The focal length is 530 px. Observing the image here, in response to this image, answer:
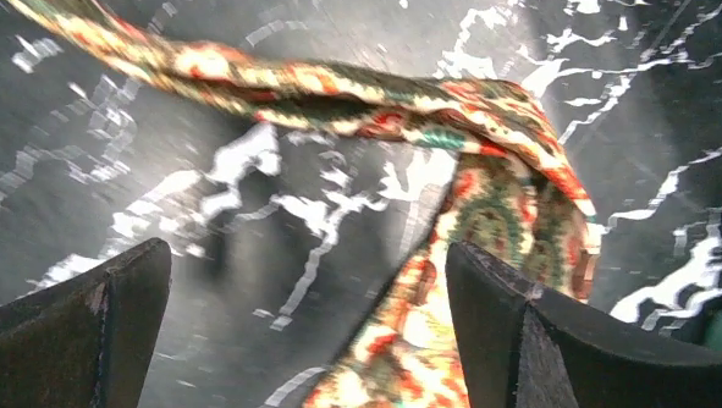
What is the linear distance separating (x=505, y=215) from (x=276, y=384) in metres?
0.109

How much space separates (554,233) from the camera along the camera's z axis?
0.601ft

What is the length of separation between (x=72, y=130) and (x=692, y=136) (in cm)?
23.6

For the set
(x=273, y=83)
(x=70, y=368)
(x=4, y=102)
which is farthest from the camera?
(x=4, y=102)

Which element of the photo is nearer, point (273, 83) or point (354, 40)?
point (273, 83)

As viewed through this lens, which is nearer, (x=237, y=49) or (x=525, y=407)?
(x=525, y=407)

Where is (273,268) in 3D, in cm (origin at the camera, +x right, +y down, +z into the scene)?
(-3.4, 2.4, 20.2)

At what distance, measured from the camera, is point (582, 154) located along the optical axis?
0.208 m

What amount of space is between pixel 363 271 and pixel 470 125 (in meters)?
0.079

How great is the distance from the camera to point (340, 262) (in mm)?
204

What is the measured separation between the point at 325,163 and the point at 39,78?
0.107 m

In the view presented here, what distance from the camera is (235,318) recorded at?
0.203 meters

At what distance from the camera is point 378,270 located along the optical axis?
0.206 metres

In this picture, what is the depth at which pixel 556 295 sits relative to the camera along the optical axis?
0.103 m

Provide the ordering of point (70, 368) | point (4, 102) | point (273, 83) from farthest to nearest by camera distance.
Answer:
point (4, 102), point (273, 83), point (70, 368)

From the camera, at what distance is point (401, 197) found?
203mm

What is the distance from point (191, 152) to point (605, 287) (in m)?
0.171

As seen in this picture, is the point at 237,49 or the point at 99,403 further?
the point at 237,49

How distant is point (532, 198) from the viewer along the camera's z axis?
0.186 meters

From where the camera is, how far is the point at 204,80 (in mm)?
149

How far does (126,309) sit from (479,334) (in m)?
0.079

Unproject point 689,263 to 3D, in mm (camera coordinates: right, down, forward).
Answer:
(132, 24, 220)

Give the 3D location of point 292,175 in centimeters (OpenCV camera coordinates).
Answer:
(-2.6, -1.1, 19.7)
